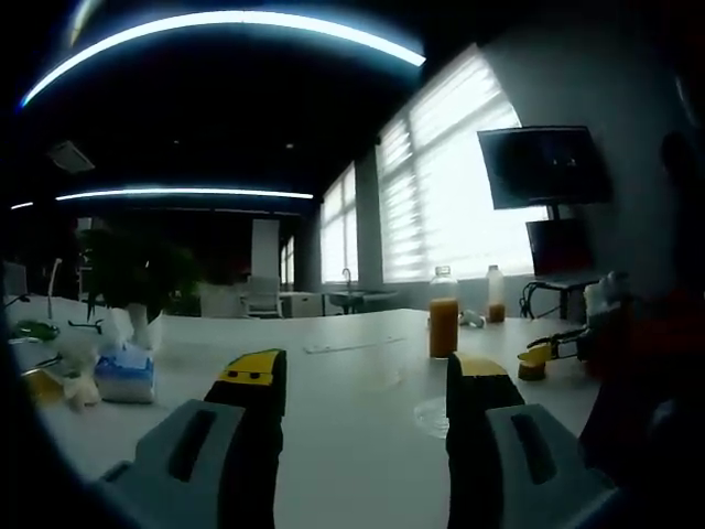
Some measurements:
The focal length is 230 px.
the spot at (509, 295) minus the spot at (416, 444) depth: 978 mm.
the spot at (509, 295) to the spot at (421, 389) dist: 1146 mm.
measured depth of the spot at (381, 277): 2458 mm.
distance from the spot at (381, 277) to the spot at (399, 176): 1062 mm.
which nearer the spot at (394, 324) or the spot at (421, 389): The spot at (421, 389).
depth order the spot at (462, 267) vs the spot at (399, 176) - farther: The spot at (399, 176).
